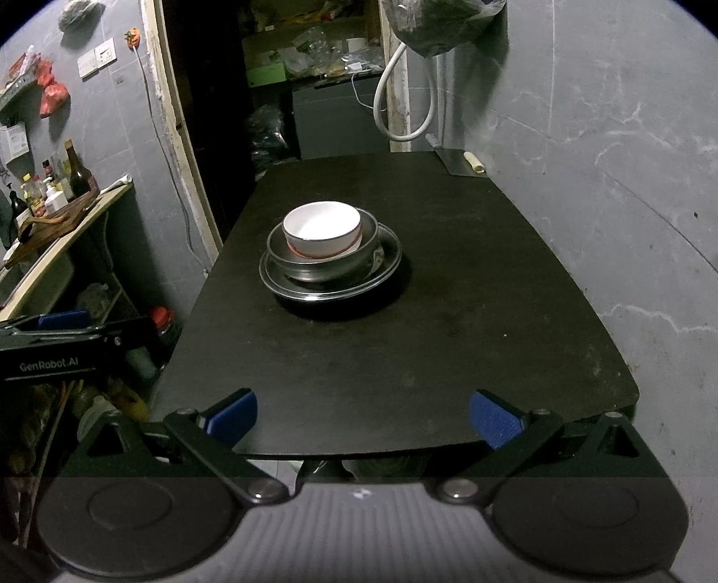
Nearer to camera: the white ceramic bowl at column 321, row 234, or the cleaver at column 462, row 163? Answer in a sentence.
It's the white ceramic bowl.
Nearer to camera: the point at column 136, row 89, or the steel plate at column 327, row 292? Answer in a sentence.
It's the steel plate at column 327, row 292.
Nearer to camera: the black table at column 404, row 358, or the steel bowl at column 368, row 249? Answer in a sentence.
It's the black table.
